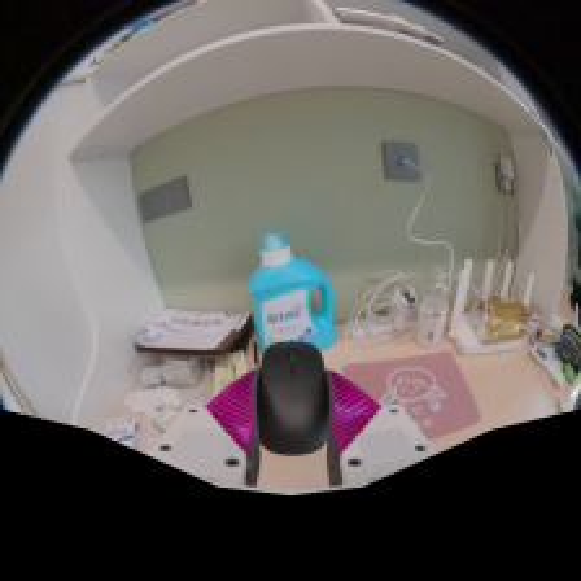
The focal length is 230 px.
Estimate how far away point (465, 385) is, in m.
0.32
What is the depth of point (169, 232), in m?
0.54
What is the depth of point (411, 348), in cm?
45.6
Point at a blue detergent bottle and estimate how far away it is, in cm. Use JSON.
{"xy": [284, 286], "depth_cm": 42.8}
